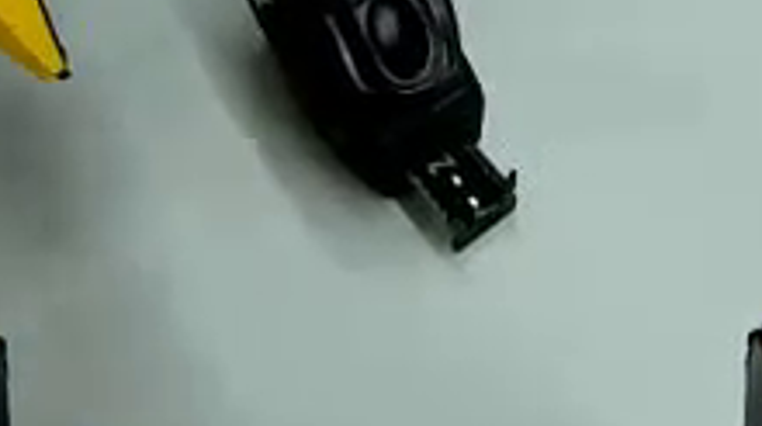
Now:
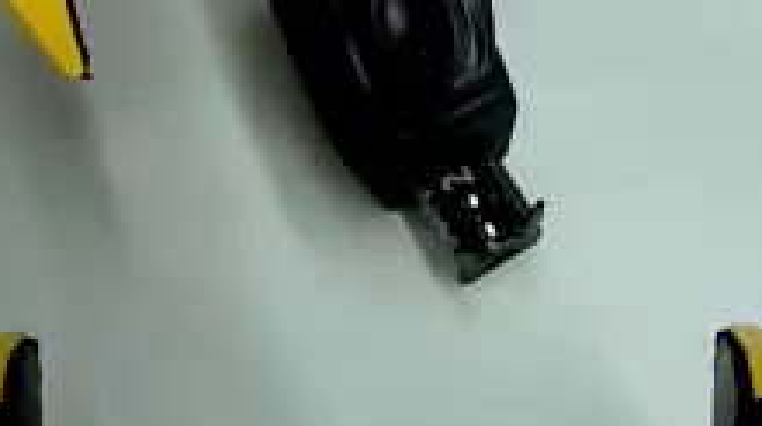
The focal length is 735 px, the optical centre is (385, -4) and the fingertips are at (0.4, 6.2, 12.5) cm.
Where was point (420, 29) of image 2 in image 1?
[405, 41]
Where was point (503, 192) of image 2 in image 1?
[481, 169]
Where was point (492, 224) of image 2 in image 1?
[475, 197]
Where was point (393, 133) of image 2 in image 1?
[381, 134]
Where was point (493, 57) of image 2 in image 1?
[460, 59]
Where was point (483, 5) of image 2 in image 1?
[449, 18]
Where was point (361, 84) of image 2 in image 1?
[360, 91]
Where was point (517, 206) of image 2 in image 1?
[494, 179]
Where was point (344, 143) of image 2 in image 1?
[340, 147]
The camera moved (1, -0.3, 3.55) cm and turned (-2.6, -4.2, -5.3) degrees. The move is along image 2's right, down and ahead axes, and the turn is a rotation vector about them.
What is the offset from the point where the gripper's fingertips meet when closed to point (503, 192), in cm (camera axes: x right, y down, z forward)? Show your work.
Same point in image 1: (481, 169)
Lens distortion: small
Corrected for the turn = (481, 169) rotated by (2.6, 4.2, 5.3) degrees = (520, 147)
Parallax in y = 147 - 192 = -45 px
Pixels from centre = 147 - (-4) = 151 px
Depth = (focal length * move down - pixels from centre * move ahead) / parallax = (735 * (-0.3) - 151 * 3.55) / (-45) = (-220.5 - 536.05) / (-45) = -756.55 / (-45) = 16.8 cm
Right of the camera: about 2.8 cm
Down from the camera: about 4.6 cm
From the fingertips = (right, down, depth) - fingertips = (2.8, 4.6, 16.8) - (0.4, 6.2, 12.5) = (2.4, -1.6, 4.3) cm
Between the fingers? no
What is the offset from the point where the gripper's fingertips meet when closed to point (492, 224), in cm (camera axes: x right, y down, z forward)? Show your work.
Same point in image 1: (475, 197)
Lens distortion: small
Corrected for the turn = (475, 197) rotated by (2.6, 4.2, 5.3) degrees = (511, 173)
Parallax in y = 173 - 224 = -51 px
Pixels from centre = 173 - (-4) = 177 px
Depth = (focal length * move down - pixels from centre * move ahead) / parallax = (735 * (-0.3) - 177 * 3.55) / (-51) = (-220.5 - 628.35) / (-51) = -848.85 / (-51) = 16.6 cm
Right of the camera: about 2.5 cm
Down from the camera: about 5.4 cm
From the fingertips = (right, down, depth) - fingertips = (2.5, 5.4, 16.6) - (0.4, 6.2, 12.5) = (2.1, -0.8, 4.1) cm
Between the fingers? no
